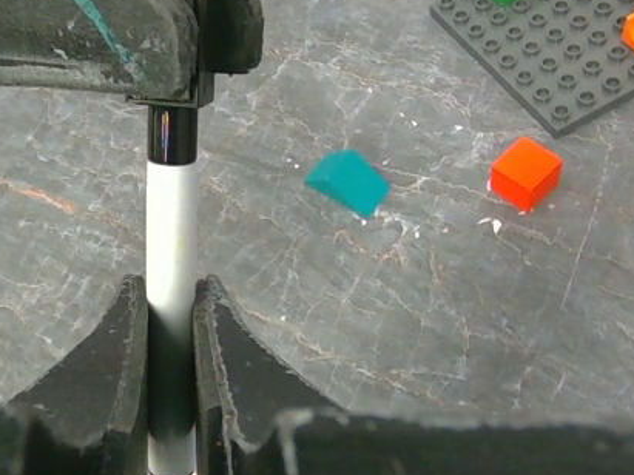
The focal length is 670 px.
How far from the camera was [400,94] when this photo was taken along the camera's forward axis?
44.7 cm

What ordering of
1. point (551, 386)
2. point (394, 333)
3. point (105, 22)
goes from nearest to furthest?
point (105, 22) < point (551, 386) < point (394, 333)

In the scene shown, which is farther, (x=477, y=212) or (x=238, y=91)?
(x=238, y=91)

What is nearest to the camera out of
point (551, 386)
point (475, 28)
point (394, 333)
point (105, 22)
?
point (105, 22)

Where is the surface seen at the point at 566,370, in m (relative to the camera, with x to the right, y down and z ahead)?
(0.118, 0.064, 0.355)

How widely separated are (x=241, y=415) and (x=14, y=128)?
0.497m

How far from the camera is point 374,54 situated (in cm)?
46.6

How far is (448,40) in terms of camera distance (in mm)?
460

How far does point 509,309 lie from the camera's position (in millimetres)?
373

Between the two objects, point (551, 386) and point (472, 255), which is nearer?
point (551, 386)

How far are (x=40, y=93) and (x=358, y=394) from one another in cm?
35.0

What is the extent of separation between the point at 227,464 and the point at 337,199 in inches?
13.93

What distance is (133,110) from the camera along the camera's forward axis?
485mm

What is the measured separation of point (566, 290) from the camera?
1.223ft

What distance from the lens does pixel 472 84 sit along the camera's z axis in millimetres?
441

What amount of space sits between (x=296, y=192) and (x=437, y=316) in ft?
0.379

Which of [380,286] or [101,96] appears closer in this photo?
[380,286]

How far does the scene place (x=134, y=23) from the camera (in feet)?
0.328

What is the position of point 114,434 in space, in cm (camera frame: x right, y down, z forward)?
(-2.2, 2.1, 6.9)

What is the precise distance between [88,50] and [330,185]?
1.009 feet

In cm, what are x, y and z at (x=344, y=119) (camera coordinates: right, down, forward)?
(1.6, -7.7, 44.5)

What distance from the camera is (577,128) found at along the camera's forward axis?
0.413 m

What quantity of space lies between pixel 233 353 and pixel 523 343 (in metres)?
0.291
